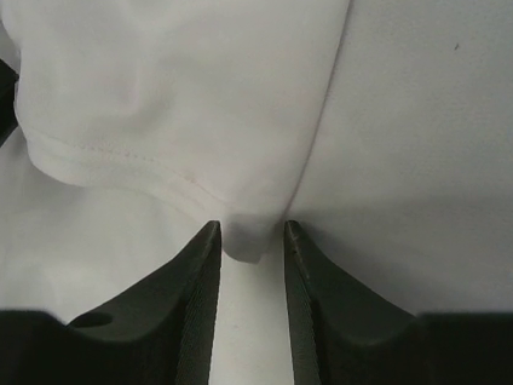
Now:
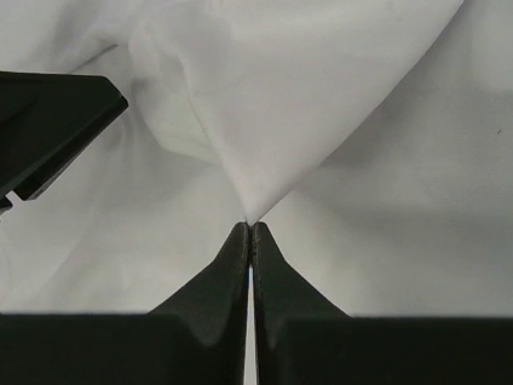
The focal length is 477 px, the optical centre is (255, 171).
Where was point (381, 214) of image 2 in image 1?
[318, 185]
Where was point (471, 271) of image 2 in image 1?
[441, 249]
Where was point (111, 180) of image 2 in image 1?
[25, 182]
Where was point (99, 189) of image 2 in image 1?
[16, 194]
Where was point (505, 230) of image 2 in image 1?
[480, 188]
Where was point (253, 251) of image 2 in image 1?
on the gripper
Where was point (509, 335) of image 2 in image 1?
on the gripper
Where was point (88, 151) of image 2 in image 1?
out of view
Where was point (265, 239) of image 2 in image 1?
on the gripper
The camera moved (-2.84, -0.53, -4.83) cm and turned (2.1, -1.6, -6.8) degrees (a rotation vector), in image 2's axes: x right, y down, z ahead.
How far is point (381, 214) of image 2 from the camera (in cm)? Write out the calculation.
Same point in image 1: (318, 185)
Lens distortion: small
Corrected for the turn = (318, 185) rotated by (-2.1, 1.6, 6.8) degrees = (329, 211)
Disparity in x = 329 - 381 = -52 px
Pixels from centre = 329 - 255 = 74 px
Depth = (focal length * move right - pixels from centre * move ahead) / disparity = (477 * (-2.84) - 74 * (-4.83)) / (-52) = (-1354.68 - (-357.42)) / (-52) = -997.26 / (-52) = 19.2 cm
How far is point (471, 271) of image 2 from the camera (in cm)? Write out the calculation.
Same point in image 1: (441, 249)
Lens distortion: small
Corrected for the turn = (441, 249) rotated by (-2.1, 1.6, 6.8) degrees = (446, 291)
Disparity in x = 446 - 471 = -25 px
Pixels from centre = 446 - 255 = 191 px
Depth = (focal length * move right - pixels from centre * move ahead) / disparity = (477 * (-2.84) - 191 * (-4.83)) / (-25) = (-1354.68 - (-922.53)) / (-25) = -432.15 / (-25) = 17.3 cm
